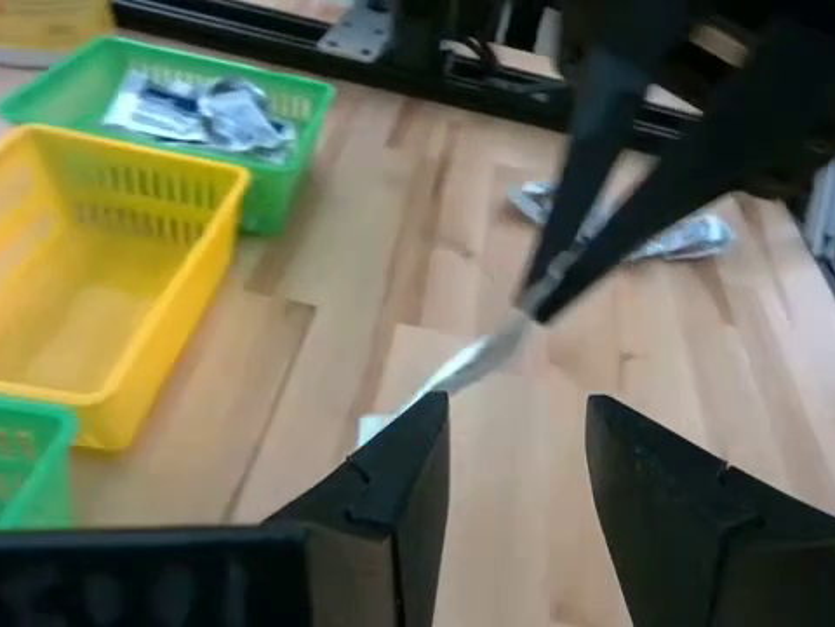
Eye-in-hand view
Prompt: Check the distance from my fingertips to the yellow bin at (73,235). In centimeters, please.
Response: The yellow bin at (73,235) is 30.5 cm away.

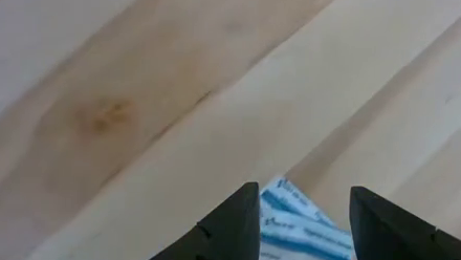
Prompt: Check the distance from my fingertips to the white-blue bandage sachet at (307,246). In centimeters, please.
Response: The white-blue bandage sachet at (307,246) is 5.9 cm away.

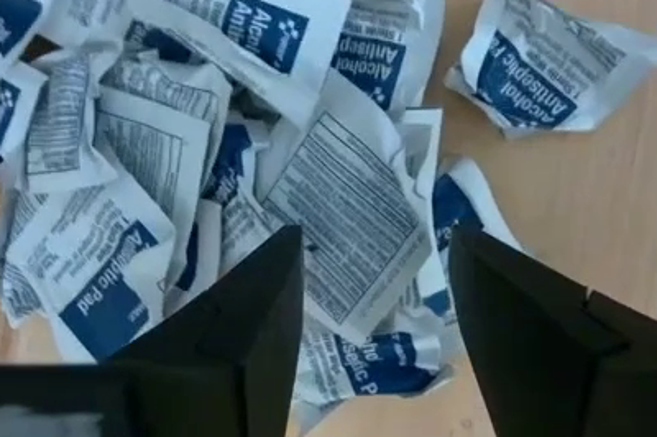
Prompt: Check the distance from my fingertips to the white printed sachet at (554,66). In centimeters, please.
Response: The white printed sachet at (554,66) is 6.7 cm away.

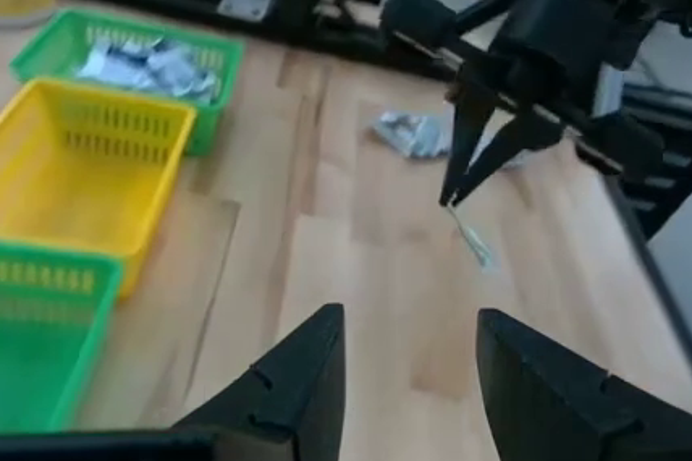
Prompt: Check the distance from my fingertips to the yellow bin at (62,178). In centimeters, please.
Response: The yellow bin at (62,178) is 36.5 cm away.

